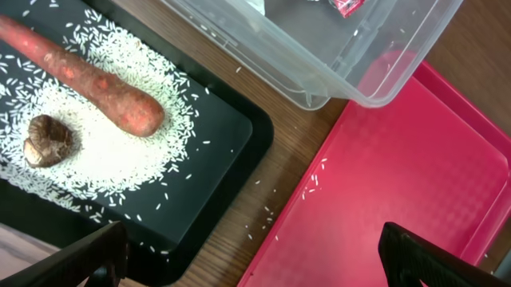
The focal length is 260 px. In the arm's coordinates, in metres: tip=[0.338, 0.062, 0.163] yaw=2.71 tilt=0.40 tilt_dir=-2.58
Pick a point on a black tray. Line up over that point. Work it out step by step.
Black tray: pixel (231, 147)
Going straight down, the gripper lands at: (217, 156)
Error right in the image ≈ 0.016 m
Error up in the image ≈ 0.009 m
Image right, in the arm's axes = (cos(yaw), sin(yaw)) = (cos(2.71), sin(2.71)) = (-0.908, 0.418)
Image up, in the arm's axes = (-sin(yaw), cos(yaw)) = (-0.418, -0.908)
Move = error right × image right + error up × image up = 0.016 × (-0.908, 0.418) + 0.009 × (-0.418, -0.908) = (-0.018, -0.001) m
New position = tip + move = (0.338, 0.062) + (-0.018, -0.001) = (0.320, 0.061) m
Distance to move = √((-0.018)² + (-0.001)²) = 0.018 m
Already lined up (within 0.02 m)? 0.018 < 0.02, so yes
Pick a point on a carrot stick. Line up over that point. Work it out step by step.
Carrot stick: pixel (88, 76)
Going straight down, the gripper lands at: (217, 156)
Error right in the image ≈ -0.101 m
Error up in the image ≈ 0.072 m
Image right, in the arm's axes = (cos(yaw), sin(yaw)) = (cos(2.71), sin(2.71)) = (-0.908, 0.418)
Image up, in the arm's axes = (-sin(yaw), cos(yaw)) = (-0.418, -0.908)
Move = error right × image right + error up × image up = -0.101 × (-0.908, 0.418) + 0.072 × (-0.418, -0.908) = (0.062, -0.108) m
New position = tip + move = (0.338, 0.062) + (0.062, -0.108) = (0.400, -0.046) m
Distance to move = √(0.062² + (-0.108)²) = 0.125 m
Already lined up (within 0.02 m)? 0.125 ≥ 0.02, so no
